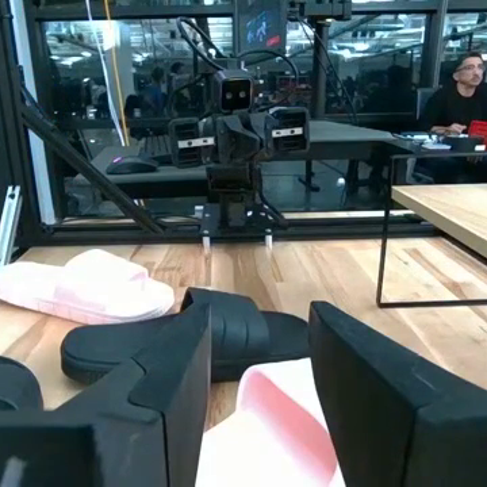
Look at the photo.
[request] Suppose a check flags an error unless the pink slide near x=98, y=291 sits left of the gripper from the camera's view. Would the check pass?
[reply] yes
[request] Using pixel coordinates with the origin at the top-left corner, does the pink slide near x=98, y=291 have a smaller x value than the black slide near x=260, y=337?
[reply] yes
